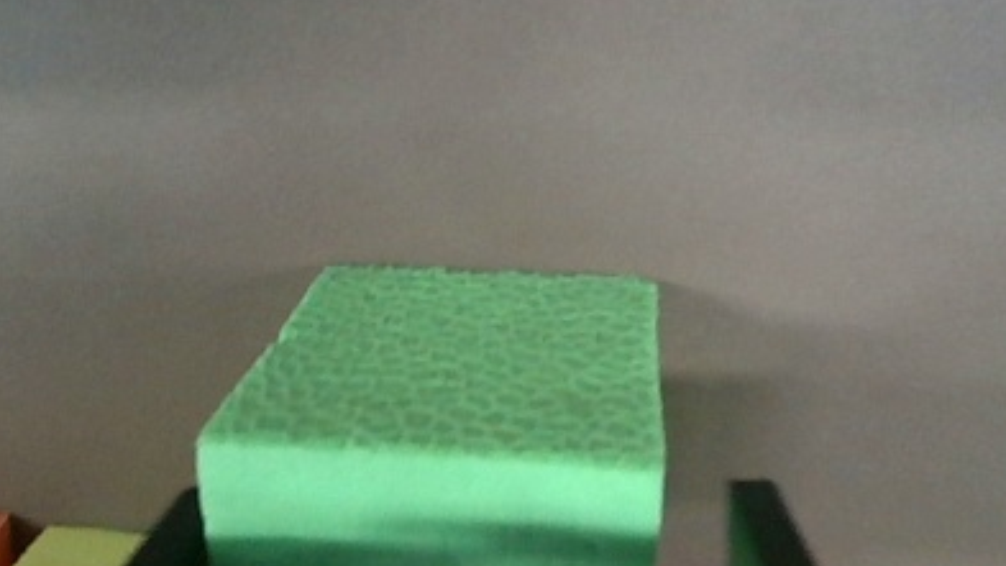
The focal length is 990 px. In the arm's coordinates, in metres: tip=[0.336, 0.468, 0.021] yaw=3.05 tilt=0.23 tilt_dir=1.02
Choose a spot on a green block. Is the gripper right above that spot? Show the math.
Green block: at (431, 475)
Spot straight below the gripper: (483, 508)
Gap right in the picture ≈ -0.001 m
Gap up in the picture ≈ 0.031 m
Picture right, in the arm's axes = (cos(yaw), sin(yaw)) = (cos(3.05), sin(3.05)) = (-0.996, 0.091)
Picture up, in the arm's axes = (-sin(yaw), cos(yaw)) = (-0.091, -0.996)
Move = gap right × picture right + gap up × picture up = -0.001 × (-0.996, 0.091) + 0.031 × (-0.091, -0.996) = (-0.002, -0.031) m
Goal = tip + move = (0.336, 0.468) + (-0.002, -0.031) = (0.334, 0.437) m
Distance to move = √((-0.002)² + (-0.031)²) = 0.031 m
Lined up (within 0.02 m)? 0.031 ≥ 0.02, so no
